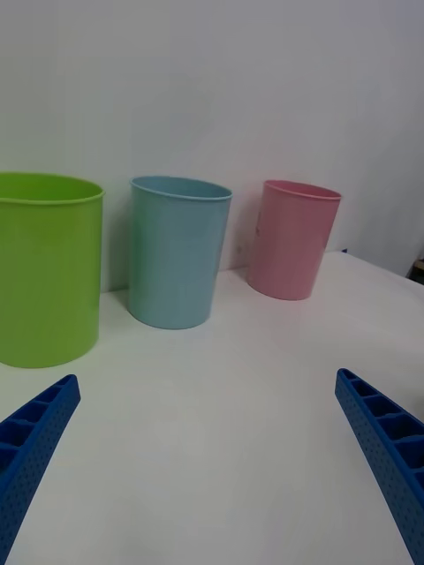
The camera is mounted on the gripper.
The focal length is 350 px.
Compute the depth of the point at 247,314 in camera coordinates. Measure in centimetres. about 63.2 cm
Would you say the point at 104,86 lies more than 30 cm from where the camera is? yes
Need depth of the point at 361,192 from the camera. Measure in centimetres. about 99.1 cm
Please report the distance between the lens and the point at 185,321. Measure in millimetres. about 550 mm
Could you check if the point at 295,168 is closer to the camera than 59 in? yes
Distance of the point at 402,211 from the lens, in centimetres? about 119.7 cm
